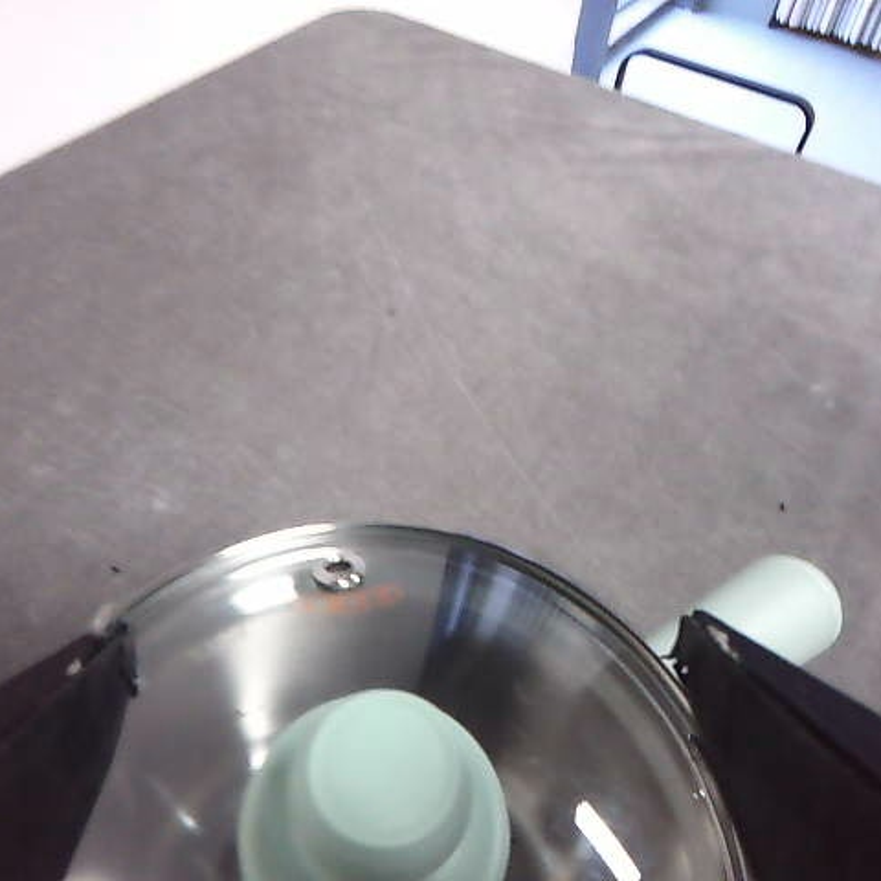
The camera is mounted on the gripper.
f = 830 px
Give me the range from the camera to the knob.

~134 mm.

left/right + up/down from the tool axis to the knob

7 mm left, then 29 mm down.

